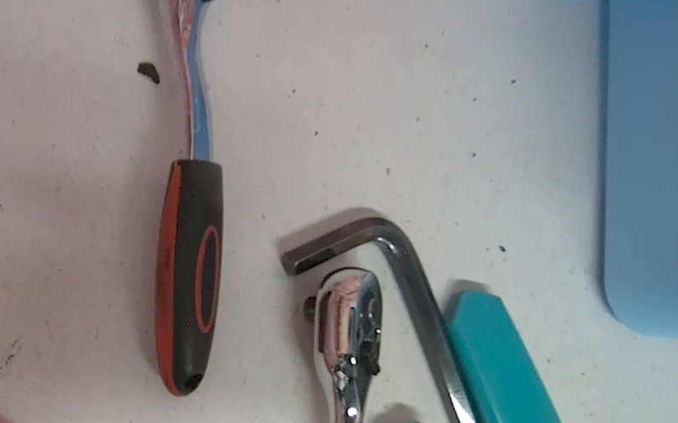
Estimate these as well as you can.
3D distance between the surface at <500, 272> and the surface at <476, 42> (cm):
8.2
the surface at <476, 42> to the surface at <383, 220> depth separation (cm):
3.9
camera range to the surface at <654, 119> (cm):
24.9
